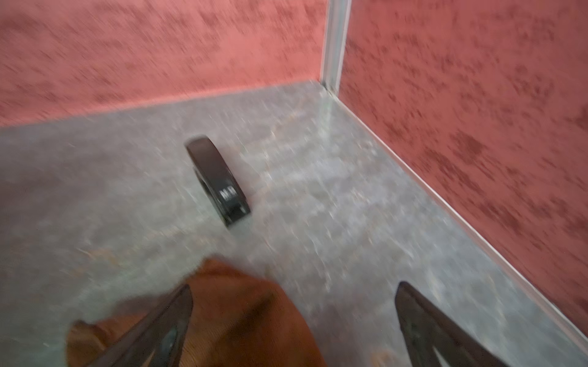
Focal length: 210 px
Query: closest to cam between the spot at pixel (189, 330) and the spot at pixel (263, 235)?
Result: The spot at pixel (189, 330).
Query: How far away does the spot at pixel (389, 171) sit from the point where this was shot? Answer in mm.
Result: 279 millimetres.
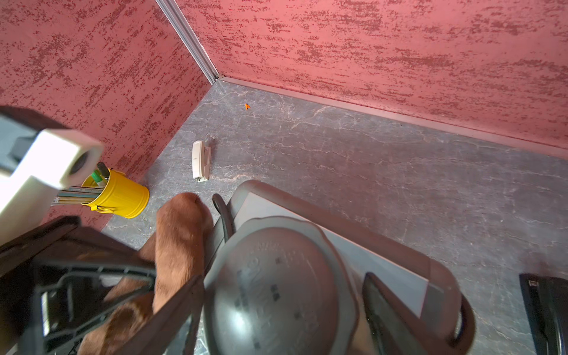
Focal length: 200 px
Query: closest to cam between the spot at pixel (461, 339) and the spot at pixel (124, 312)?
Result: The spot at pixel (461, 339).
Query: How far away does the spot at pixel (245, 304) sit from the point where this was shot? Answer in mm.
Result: 81 millimetres.
